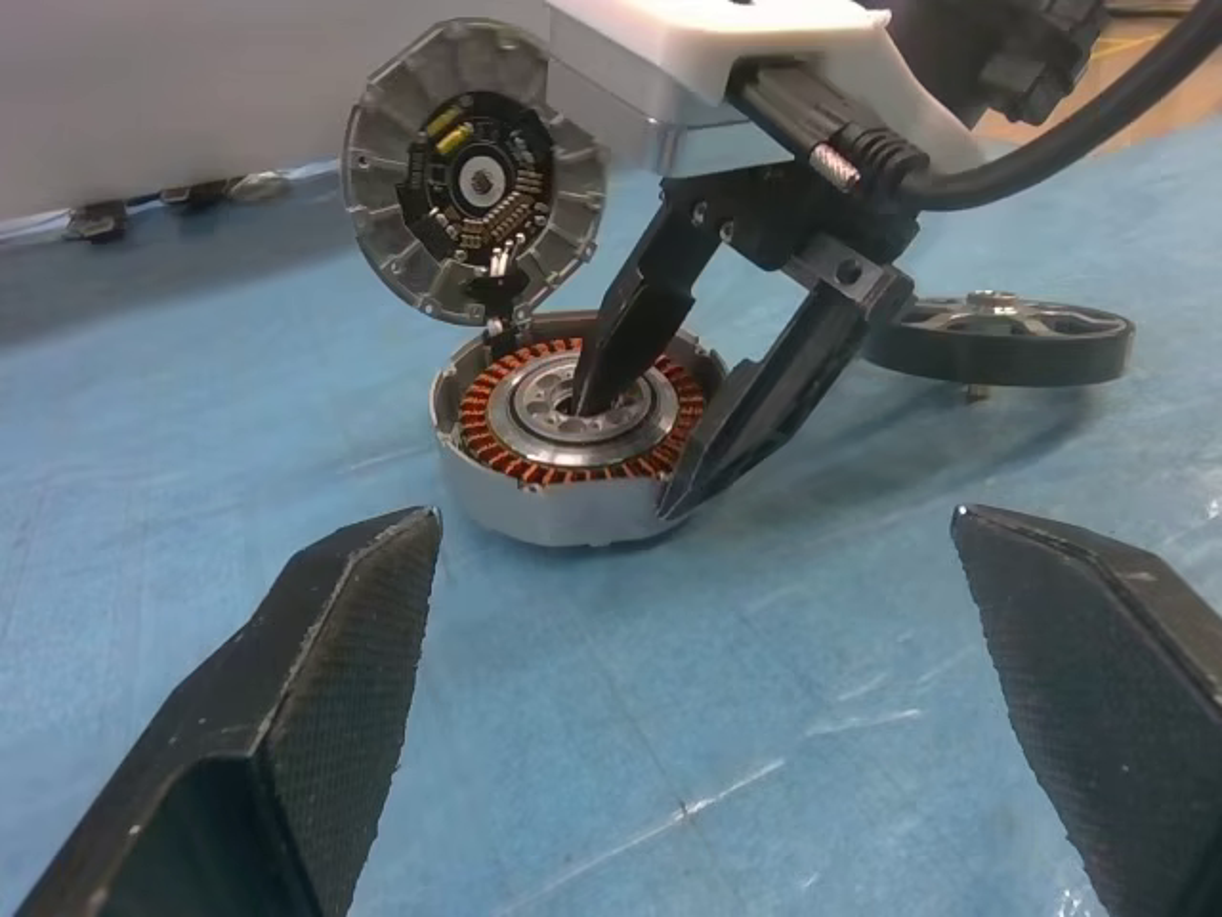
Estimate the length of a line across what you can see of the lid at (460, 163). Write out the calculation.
Physical span: about 8.7 cm
Opposite edges: (399, 53), (538, 304)
Span in pixels = sqrt((538 - 399)^2 + (304 - 53)^2) = 287 px
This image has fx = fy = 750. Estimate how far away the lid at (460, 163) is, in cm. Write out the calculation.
Distance = focal length * physical span / span in pixels = 750 * 8.7 / 287 = 22.7 cm
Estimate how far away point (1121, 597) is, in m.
0.071
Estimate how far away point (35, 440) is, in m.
0.333
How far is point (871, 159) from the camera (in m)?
0.117
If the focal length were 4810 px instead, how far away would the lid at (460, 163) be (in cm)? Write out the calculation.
Distance = focal length * physical span / span in pixels = 4810 * 8.7 / 287 = 145.8 cm
